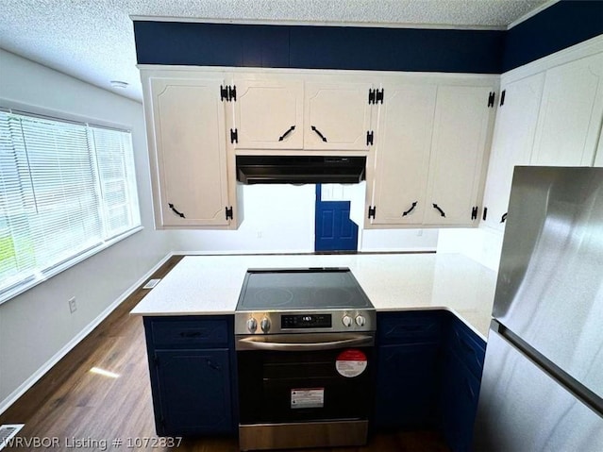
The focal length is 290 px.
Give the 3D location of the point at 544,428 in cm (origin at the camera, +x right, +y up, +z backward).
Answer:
(79, -66, -94)

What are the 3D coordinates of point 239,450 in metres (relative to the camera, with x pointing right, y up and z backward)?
(-0.37, -1.33, -1.72)

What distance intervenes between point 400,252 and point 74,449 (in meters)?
4.88

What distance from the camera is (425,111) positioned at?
1805mm

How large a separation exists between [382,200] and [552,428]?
51.6 inches

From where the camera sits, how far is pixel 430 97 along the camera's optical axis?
1.80 metres

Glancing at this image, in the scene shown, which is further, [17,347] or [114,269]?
[114,269]

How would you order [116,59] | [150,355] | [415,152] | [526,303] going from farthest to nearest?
[116,59], [415,152], [150,355], [526,303]

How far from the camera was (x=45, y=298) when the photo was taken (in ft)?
7.49

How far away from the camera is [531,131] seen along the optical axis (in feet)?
5.12

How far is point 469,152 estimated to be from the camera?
1.87 meters

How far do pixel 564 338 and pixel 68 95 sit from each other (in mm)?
3665

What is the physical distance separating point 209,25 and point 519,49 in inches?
70.6

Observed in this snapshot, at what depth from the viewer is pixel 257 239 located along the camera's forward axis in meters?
5.08

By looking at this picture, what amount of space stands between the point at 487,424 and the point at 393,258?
1240 millimetres

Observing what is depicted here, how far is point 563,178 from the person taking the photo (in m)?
0.86

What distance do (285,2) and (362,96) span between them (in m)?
0.65

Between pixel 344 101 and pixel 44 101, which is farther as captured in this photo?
pixel 44 101

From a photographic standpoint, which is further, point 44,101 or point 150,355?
point 44,101

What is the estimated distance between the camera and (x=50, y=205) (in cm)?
237

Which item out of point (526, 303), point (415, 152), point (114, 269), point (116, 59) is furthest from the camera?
point (114, 269)

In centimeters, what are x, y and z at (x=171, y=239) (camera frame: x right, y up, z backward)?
(-224, -23, -496)

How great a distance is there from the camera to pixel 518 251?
1.00m
